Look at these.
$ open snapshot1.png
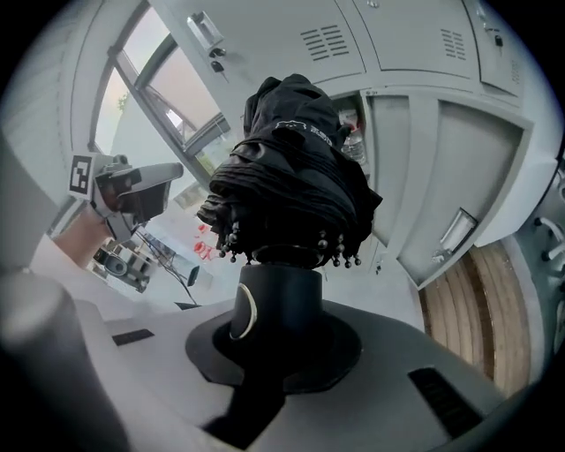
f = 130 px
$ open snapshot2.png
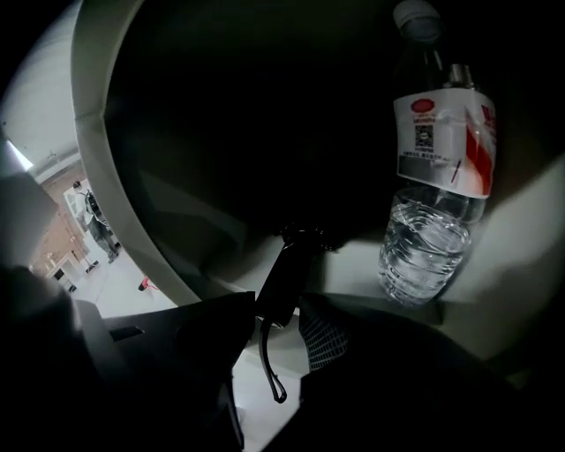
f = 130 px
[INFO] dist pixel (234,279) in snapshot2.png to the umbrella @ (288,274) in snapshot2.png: 8.6cm
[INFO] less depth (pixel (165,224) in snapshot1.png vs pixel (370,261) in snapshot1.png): Pixel (370,261) in snapshot1.png
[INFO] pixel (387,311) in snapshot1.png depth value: 59.2cm
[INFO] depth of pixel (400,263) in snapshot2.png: 8.4cm
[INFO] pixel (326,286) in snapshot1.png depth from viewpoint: 85.3cm
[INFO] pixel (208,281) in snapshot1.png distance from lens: 121.3cm
